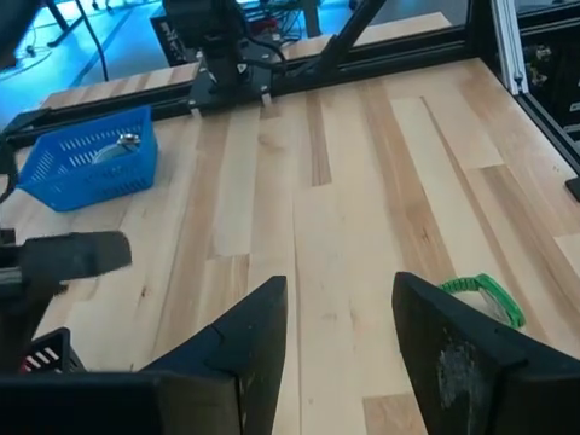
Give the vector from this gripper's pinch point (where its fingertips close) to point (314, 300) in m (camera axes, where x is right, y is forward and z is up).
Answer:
(0.006, 0.218, -0.049)

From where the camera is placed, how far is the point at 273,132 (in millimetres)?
520

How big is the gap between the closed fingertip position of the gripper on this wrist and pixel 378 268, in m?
0.235

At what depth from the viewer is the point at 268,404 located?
0.259 ft

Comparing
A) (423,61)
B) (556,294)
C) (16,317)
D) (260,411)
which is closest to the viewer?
(260,411)

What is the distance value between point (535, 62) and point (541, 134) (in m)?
0.217

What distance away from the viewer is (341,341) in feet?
0.971

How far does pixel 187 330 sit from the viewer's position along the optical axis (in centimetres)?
33.4

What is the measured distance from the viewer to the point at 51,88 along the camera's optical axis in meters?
3.044

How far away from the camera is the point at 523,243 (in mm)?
318

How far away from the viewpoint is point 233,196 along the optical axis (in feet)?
1.458

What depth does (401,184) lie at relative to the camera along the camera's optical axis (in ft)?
1.311

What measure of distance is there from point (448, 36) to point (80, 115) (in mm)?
602

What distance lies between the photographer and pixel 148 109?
0.510 metres

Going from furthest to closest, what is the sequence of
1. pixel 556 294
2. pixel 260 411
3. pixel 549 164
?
1. pixel 549 164
2. pixel 556 294
3. pixel 260 411

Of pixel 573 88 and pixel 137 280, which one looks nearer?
pixel 137 280

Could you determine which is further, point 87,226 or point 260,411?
point 87,226

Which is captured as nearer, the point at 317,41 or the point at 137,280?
the point at 137,280

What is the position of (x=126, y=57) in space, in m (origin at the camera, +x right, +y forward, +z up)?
(-1.307, 3.188, 1.282)

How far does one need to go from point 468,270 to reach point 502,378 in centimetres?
28.3

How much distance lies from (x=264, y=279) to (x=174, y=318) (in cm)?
8.4

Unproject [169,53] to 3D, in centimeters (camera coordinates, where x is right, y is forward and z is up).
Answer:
(-71.7, 237.8, 98.1)

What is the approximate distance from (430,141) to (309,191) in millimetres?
150

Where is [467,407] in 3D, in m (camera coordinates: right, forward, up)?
(0.031, 0.066, -0.033)

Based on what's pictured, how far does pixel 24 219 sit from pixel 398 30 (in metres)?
0.614

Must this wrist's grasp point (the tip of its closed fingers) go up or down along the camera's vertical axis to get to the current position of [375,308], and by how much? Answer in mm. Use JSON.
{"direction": "down", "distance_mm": 53}

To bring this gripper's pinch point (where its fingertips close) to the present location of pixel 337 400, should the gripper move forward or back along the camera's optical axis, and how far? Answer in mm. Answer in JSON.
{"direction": "forward", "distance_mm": 157}
